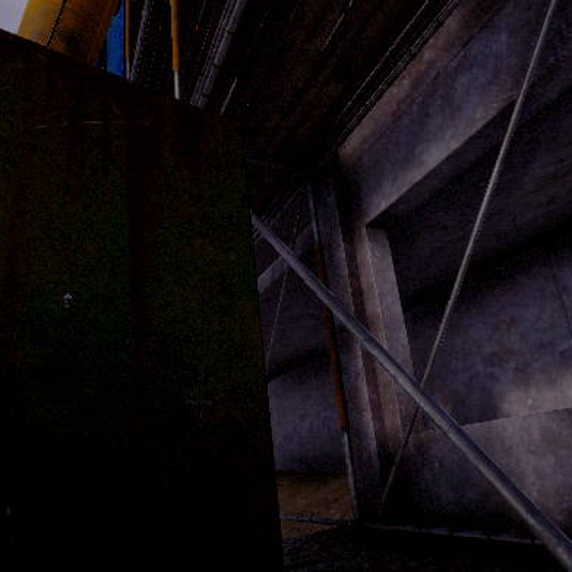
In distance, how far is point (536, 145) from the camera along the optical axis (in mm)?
4728

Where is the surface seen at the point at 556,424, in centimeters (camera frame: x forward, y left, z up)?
(289, -179, -91)

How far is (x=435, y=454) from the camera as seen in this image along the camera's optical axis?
3.90m

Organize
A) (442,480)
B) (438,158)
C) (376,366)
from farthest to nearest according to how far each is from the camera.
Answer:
(376,366), (438,158), (442,480)

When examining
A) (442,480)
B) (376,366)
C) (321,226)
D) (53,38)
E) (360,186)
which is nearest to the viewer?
(53,38)

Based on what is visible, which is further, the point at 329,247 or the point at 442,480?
the point at 329,247

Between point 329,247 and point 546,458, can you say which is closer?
point 546,458

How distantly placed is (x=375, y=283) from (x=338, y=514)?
5737 mm

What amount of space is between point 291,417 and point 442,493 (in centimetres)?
1210

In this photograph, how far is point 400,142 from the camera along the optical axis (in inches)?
180

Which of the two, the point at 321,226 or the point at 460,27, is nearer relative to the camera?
the point at 460,27

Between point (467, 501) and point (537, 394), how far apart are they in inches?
182

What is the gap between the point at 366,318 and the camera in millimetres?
4935

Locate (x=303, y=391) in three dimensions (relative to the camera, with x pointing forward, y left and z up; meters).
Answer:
(14.88, -0.66, -3.38)

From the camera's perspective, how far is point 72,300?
926 millimetres

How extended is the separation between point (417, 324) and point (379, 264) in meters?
5.56

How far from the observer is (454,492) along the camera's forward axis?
3.67 m

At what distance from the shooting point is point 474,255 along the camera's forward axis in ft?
24.7

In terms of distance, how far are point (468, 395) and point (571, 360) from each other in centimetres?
225

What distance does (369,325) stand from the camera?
16.0ft

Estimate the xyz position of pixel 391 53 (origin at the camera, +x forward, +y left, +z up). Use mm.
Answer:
(4198, -984, 2105)

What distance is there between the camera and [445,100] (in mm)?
4002

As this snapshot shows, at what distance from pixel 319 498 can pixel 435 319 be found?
4.93 metres
